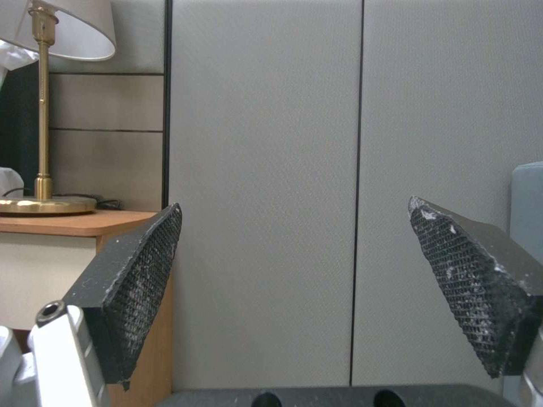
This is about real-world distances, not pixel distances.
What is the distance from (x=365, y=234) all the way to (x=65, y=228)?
2.390ft

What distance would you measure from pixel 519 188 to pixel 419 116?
28.2 cm

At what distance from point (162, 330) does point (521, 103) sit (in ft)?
3.61

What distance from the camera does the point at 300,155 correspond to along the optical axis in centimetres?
82.5

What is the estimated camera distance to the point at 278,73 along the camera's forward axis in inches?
31.19

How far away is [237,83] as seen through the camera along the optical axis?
0.81 m

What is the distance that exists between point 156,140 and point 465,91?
891 mm

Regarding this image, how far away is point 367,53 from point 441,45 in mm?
195

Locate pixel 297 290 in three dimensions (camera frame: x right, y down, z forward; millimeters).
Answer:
(77, 193, 819)

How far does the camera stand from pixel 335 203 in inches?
31.93

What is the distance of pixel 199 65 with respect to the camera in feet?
2.65

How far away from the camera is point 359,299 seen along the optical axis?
80.7 cm

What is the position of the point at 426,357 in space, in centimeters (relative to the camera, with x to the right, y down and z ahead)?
(45.0, 33.7, 79.6)

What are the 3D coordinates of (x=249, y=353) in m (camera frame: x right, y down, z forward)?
(-0.067, 0.342, 0.836)

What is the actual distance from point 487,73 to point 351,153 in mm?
394

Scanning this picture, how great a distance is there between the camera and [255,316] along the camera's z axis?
0.83 meters

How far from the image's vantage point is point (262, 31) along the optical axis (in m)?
0.77

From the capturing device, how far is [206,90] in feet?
2.69
